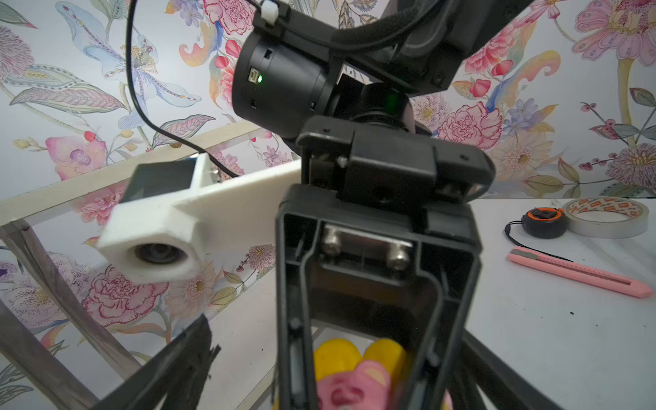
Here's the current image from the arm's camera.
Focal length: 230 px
### Are my finger tips less than 0.8 m off from the pink utility knife at (578, 272)?
Yes

